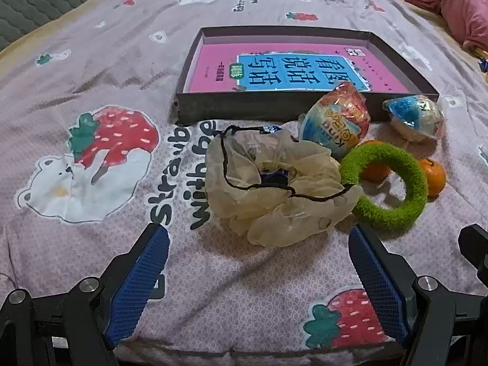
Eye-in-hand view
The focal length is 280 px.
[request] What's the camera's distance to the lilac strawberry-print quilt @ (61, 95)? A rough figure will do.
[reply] 31 cm
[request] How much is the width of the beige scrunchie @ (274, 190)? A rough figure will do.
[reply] 10 cm
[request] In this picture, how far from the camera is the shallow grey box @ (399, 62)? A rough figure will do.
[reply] 37 cm
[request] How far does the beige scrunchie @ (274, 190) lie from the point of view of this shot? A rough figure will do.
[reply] 17 cm
